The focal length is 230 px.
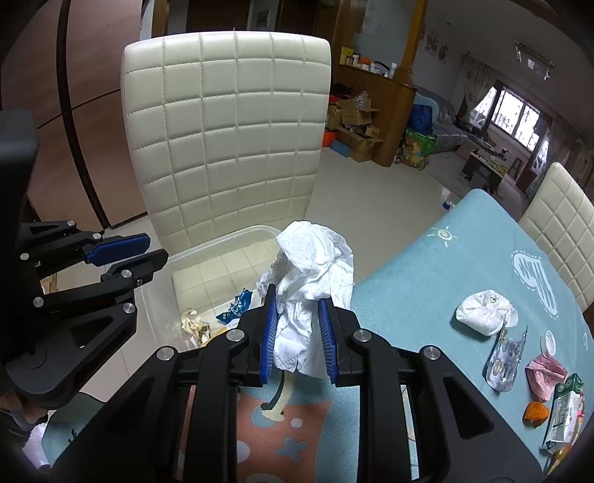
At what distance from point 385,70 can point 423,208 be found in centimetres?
138.4

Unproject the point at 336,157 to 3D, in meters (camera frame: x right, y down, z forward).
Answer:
(0.367, -0.751, 2.009)

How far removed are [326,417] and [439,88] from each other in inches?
205.19

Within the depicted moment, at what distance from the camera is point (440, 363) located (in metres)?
0.056

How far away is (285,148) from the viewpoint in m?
0.439

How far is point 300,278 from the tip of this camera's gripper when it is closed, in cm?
2.9

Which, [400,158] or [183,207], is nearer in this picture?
[183,207]

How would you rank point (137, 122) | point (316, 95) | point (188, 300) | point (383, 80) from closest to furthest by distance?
point (137, 122), point (316, 95), point (188, 300), point (383, 80)

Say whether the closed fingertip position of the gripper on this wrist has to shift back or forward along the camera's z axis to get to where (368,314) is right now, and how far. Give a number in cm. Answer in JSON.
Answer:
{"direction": "forward", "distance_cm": 3.6}

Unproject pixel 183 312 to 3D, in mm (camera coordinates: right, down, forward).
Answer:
(-237, 155, 423)

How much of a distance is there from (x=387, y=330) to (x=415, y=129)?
2547 mm

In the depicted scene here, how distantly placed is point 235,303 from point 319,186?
132.2cm

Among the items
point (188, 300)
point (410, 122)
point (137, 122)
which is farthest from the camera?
point (410, 122)

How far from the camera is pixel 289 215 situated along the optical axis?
0.589 m

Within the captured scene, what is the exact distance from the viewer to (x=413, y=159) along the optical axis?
2122 millimetres

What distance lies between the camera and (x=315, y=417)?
108 millimetres

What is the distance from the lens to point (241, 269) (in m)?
0.539

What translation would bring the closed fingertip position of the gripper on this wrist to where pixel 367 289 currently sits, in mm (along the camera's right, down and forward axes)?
(59, 7, 56)

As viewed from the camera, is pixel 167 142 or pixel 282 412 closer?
pixel 282 412

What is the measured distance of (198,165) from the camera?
0.367 m

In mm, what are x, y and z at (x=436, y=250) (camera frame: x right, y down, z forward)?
(161, 13, 228)

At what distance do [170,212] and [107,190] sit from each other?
1.013 m

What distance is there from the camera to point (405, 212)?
5.196ft

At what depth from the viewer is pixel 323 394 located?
0.120m

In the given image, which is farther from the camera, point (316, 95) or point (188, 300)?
point (188, 300)

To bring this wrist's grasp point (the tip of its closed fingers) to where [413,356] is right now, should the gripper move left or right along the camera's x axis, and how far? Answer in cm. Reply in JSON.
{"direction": "right", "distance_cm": 4.2}

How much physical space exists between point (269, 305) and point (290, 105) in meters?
0.397
